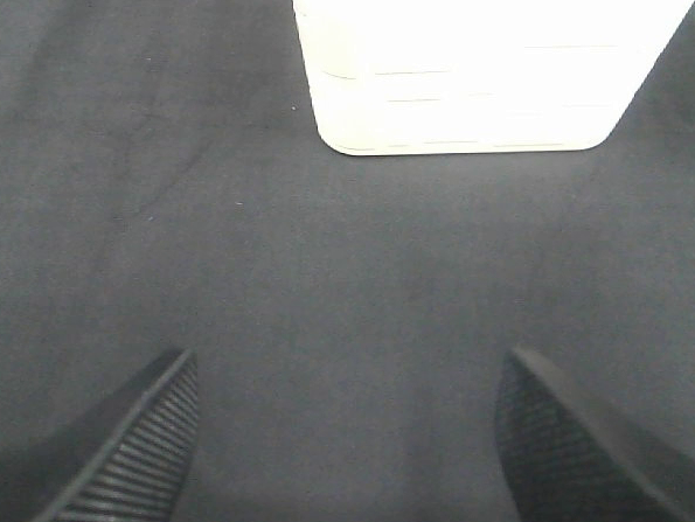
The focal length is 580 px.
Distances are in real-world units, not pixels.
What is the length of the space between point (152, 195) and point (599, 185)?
31.2 cm

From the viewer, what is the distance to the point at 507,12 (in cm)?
30.8

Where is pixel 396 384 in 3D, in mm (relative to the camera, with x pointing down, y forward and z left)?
(71, 337, -28)

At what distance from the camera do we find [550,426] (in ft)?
0.315

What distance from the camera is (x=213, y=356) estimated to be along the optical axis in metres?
0.347

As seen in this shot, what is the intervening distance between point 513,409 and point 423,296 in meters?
0.254

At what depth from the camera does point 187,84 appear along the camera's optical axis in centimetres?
46.6

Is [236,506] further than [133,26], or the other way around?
[133,26]

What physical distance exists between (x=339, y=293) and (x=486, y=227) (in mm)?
110

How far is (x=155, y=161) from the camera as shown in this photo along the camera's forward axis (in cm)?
42.5

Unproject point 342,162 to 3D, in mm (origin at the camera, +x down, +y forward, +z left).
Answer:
(-71, 422, 3)

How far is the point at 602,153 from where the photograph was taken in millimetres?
422

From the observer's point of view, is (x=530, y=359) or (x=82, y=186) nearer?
(x=530, y=359)

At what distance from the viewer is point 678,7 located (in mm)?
313

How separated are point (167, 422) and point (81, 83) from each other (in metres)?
0.444

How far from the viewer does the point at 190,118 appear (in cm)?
44.6

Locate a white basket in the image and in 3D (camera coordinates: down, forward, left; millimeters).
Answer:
(488, 61), at (-117, 340, -83)

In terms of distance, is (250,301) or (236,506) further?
(250,301)
